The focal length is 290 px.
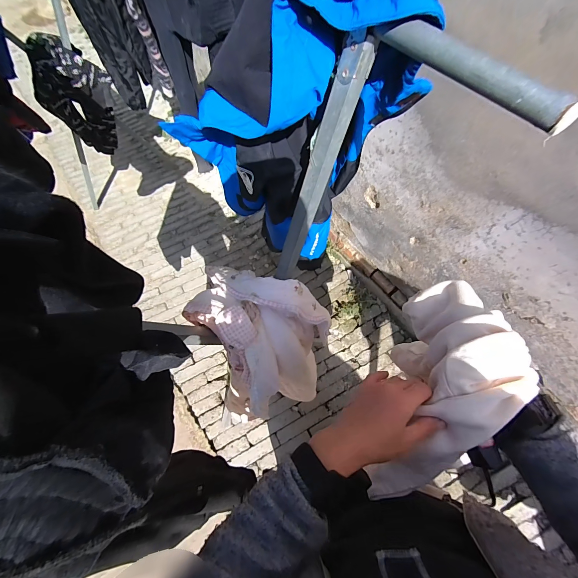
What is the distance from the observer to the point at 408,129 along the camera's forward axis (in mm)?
817

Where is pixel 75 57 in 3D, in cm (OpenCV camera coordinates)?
(-87.1, -94.4, 117.5)

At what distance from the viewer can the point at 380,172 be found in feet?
3.27

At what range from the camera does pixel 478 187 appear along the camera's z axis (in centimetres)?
75.3

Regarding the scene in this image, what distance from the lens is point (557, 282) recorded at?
0.72m

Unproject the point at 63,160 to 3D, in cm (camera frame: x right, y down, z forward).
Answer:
(-152.3, -86.7, 194.5)

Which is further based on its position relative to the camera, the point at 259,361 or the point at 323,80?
the point at 259,361

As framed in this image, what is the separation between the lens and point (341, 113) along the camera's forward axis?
35.2 centimetres

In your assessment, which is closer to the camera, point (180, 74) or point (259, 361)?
point (259, 361)

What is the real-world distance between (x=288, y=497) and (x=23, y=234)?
345 millimetres

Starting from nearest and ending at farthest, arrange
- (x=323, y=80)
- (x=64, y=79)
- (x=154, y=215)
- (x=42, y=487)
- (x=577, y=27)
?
(x=42, y=487), (x=323, y=80), (x=577, y=27), (x=64, y=79), (x=154, y=215)

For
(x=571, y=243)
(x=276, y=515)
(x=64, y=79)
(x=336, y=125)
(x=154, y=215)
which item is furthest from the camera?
(x=154, y=215)

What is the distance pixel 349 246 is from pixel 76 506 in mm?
1368

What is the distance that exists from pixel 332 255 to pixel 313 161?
1137mm

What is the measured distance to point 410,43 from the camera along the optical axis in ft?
0.88

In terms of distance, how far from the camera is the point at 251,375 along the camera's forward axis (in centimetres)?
55.1

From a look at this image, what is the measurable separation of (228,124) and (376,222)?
928mm

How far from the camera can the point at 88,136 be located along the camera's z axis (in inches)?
54.47

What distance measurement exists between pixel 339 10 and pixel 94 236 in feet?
5.94

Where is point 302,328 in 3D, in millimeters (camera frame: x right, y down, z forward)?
(32, 92, 674)

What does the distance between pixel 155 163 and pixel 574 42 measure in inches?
80.28

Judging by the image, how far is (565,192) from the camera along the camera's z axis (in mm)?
605

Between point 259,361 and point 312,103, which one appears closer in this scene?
point 312,103
